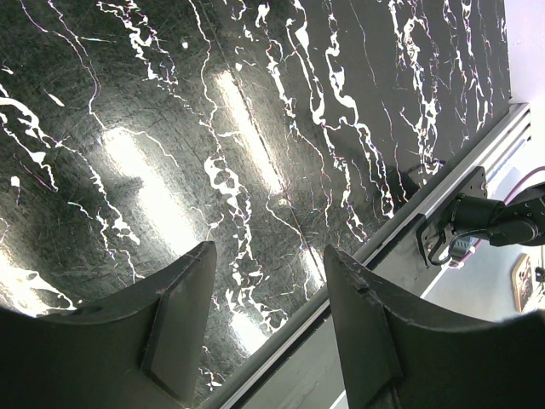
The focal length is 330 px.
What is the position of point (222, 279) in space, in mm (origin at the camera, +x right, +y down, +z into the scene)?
(-48, 68, 315)

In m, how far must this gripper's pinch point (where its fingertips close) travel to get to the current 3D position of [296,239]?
0.213

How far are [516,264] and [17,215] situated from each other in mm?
893

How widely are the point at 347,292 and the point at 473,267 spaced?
0.623m

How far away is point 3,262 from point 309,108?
0.284 meters

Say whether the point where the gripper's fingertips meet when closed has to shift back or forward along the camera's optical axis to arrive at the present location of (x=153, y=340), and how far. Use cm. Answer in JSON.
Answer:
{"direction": "back", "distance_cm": 7.4}

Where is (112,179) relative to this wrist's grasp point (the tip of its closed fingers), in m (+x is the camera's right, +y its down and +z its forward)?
(-0.118, -0.040, 0.097)

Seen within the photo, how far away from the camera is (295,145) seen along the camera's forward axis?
337mm

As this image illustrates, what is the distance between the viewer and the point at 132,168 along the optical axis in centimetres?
25.3

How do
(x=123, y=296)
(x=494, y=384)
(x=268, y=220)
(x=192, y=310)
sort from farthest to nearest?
(x=268, y=220) → (x=192, y=310) → (x=123, y=296) → (x=494, y=384)

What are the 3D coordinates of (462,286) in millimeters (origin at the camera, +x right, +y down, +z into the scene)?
(349, 146, 607)

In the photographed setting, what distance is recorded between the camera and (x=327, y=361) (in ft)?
1.364

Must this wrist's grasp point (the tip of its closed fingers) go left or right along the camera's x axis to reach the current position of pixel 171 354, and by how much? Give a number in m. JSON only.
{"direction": "left", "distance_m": 0.025}

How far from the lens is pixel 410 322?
6.3 cm

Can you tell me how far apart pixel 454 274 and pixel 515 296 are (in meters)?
0.320

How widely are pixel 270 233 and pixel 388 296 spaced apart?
0.832 ft

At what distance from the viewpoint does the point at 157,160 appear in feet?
0.860

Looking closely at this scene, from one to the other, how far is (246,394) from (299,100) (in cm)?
31.5

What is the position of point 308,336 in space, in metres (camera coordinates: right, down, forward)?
(0.042, 0.154, 0.395)

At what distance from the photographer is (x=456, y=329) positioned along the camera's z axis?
0.142 feet

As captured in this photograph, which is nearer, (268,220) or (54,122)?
(54,122)

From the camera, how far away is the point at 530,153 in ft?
2.287

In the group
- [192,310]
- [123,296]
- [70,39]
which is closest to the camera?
[123,296]

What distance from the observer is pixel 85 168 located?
23.4 centimetres

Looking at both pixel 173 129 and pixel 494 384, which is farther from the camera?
pixel 173 129

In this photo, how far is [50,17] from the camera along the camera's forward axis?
0.688 ft

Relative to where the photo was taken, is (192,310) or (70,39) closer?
(192,310)
